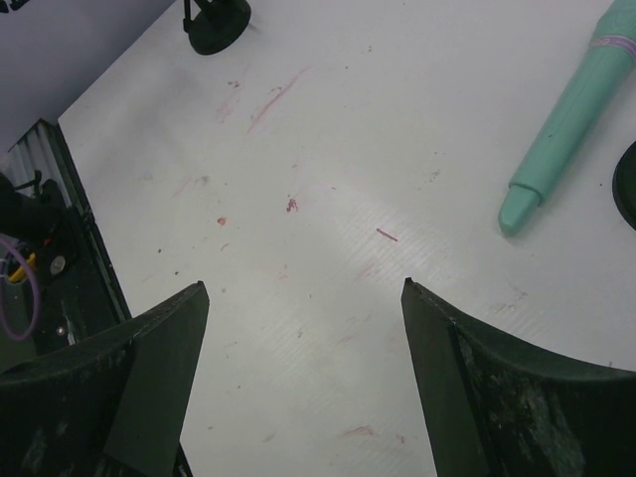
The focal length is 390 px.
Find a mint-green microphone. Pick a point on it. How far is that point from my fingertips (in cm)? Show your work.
Where the fingertips would meet: at (304, 292), depth ≈ 14.9 cm
Mint-green microphone: at (606, 67), depth ≈ 30.3 cm
Forward = object depth - fingertip depth = 30.3 - 14.9 = 15.4 cm
Right of the fingertips ≈ 23.1 cm
Down from the fingertips ≈ -15.6 cm
Distance = √(forward² + right² + down²) = √(15.4² + 23.1² + (-15.6)²) = 31.8 cm
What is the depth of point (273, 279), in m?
0.401
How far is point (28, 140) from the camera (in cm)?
74.4
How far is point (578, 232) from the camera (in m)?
0.301
